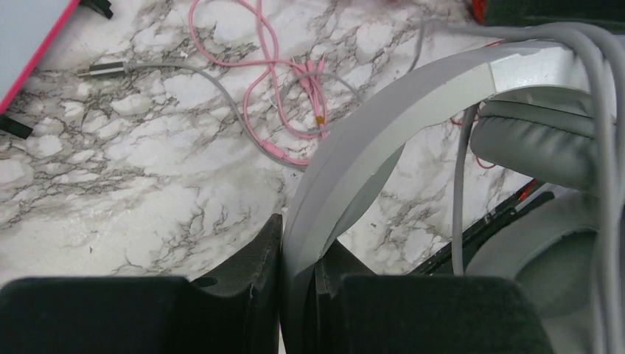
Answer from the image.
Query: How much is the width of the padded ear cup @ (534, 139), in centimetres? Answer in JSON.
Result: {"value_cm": 2.6}
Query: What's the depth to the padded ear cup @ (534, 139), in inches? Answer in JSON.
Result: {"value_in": 4.4}
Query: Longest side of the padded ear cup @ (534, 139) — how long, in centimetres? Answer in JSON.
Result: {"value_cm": 4.5}
